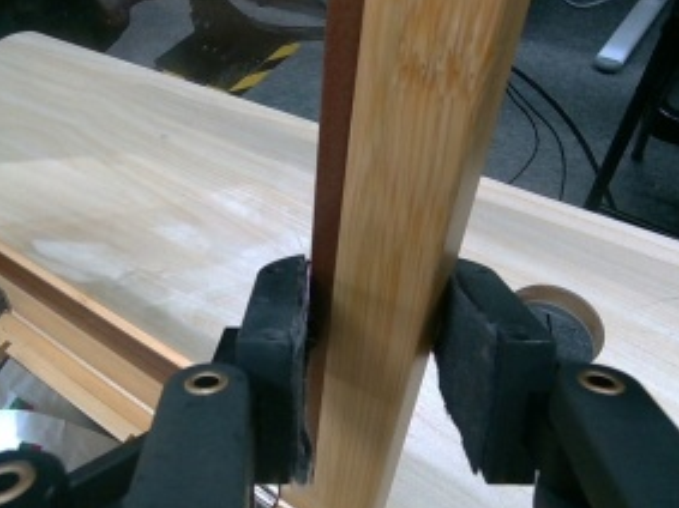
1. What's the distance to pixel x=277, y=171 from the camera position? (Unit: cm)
roughly 35.0 cm
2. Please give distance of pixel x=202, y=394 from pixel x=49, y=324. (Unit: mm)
roughly 153 mm
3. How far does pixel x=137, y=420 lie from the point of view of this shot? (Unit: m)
roughly 0.170 m
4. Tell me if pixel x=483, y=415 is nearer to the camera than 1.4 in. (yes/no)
no
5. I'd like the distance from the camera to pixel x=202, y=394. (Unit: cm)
roughly 6.3 cm
